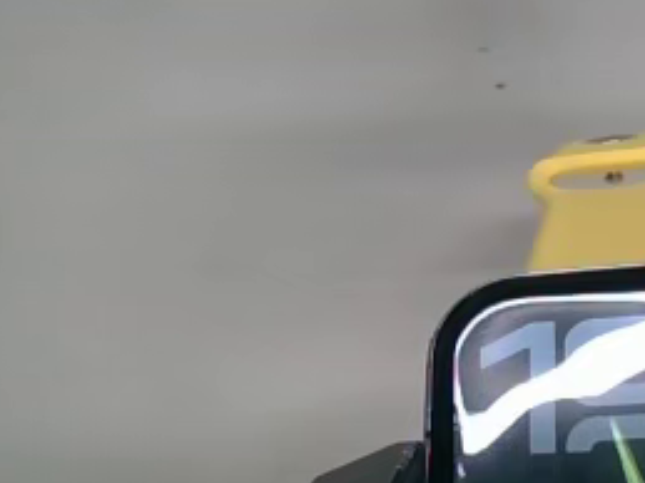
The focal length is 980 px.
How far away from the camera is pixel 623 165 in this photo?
165mm

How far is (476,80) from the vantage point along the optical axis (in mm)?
268

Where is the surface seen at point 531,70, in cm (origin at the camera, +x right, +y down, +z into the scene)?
(5.8, -4.6, 27.2)

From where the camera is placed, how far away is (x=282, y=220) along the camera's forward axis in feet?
0.770

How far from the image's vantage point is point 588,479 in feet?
0.289

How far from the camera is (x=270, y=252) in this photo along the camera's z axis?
22.9 centimetres

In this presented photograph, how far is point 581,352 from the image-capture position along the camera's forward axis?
0.312 feet

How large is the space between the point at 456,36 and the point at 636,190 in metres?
0.126

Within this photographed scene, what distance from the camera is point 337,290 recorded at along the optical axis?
8.80 inches

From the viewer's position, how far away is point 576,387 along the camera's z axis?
9.3 cm

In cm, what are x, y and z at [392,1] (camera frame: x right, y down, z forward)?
(2.0, -6.5, 28.4)

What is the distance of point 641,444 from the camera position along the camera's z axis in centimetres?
8.8

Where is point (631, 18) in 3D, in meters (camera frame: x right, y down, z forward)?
(0.091, -0.066, 0.290)
